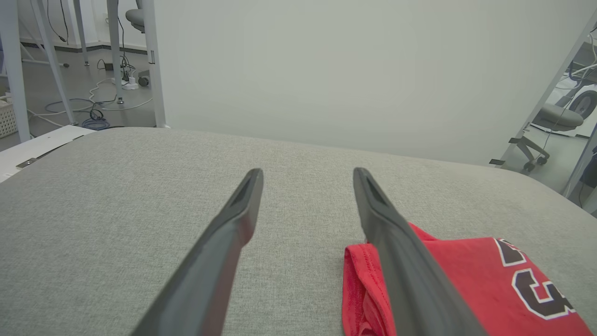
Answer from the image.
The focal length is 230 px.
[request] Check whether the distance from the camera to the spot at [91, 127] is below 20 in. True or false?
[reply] False.
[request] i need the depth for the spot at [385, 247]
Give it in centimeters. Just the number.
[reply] 7
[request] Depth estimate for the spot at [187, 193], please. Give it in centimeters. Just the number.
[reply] 29
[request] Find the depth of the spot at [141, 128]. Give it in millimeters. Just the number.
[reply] 453
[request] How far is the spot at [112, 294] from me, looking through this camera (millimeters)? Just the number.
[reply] 181
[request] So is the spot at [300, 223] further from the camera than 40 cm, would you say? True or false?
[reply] False.
